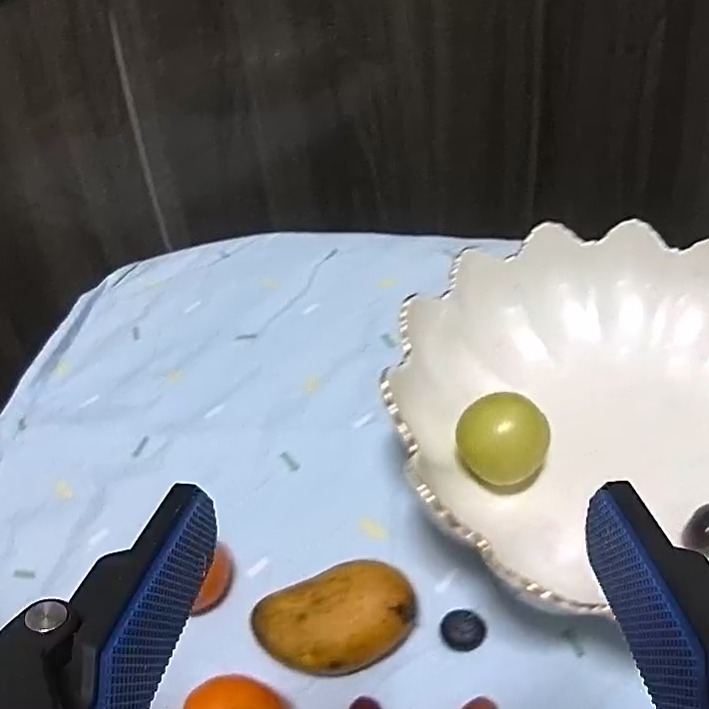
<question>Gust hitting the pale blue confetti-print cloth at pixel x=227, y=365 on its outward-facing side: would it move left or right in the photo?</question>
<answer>right</answer>
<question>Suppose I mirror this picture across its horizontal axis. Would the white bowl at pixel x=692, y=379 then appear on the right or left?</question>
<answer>right</answer>
